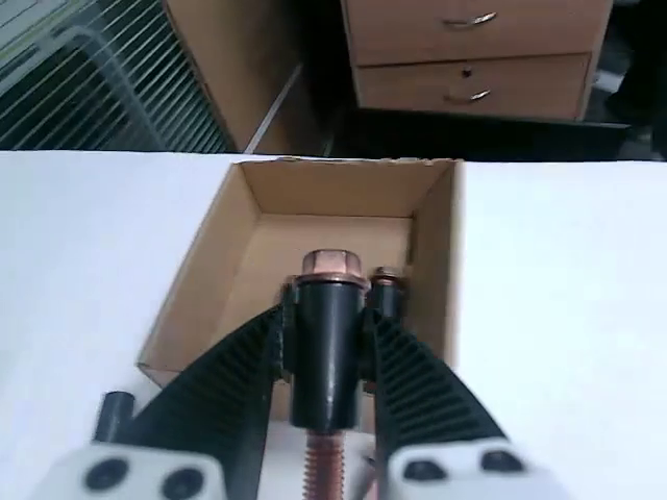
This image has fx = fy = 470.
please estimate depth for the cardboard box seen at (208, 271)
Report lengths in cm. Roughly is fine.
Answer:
roughly 30 cm
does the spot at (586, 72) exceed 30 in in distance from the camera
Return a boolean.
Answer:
true
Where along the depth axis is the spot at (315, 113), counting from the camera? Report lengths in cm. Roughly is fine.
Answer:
roughly 161 cm
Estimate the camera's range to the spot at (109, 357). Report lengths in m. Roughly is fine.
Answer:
roughly 0.30 m
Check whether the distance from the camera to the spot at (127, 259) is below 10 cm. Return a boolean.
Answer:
false
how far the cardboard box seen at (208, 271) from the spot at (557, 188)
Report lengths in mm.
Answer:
roughly 245 mm
